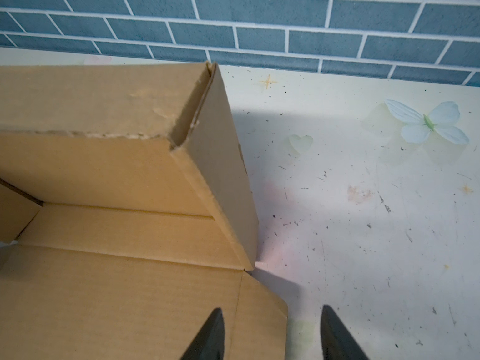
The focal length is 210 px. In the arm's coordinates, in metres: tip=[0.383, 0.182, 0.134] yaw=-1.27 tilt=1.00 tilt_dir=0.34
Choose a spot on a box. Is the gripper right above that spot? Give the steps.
Box: pixel (116, 261)
Where the gripper would land: (275, 323)
Error right in the image ≈ -0.161 m
Error up in the image ≈ 0.053 m
Image right, in the arm's axes = (cos(yaw), sin(yaw)) = (cos(-1.27), sin(-1.27)) = (0.296, -0.955)
Image up, in the arm's axes = (-sin(yaw), cos(yaw)) = (0.955, 0.296)
Move = error right × image right + error up × image up = -0.161 × (0.296, -0.955) + 0.053 × (0.955, 0.296) = (0.003, 0.169) m
Goal = tip + move = (0.383, 0.182) + (0.003, 0.169) = (0.386, 0.351) m
Distance to move = √(0.003² + 0.169²) = 0.169 m
Lined up (within 0.02 m)? 0.169 ≥ 0.02, so no
